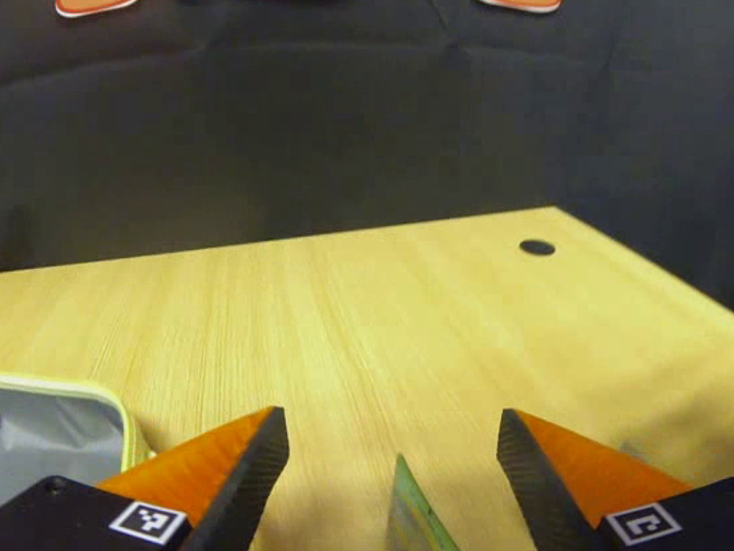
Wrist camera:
* **distance from the surface at 460,387 to the green skin care sachet seen at 416,537:** 6 inches
* **depth of the wooden table seen at 410,310:** 18 inches
* **the green skin care sachet seen at 416,537 vs the surface at 271,297 nearer:** The green skin care sachet seen at 416,537
* **camera-to-surface at 274,129 distance:** 21 inches
* **point-to-point distance the wooden table seen at 410,310–the surface at 271,297:** 6 inches
* **larger camera distance the surface at 460,387 or the surface at 442,222:** The surface at 442,222
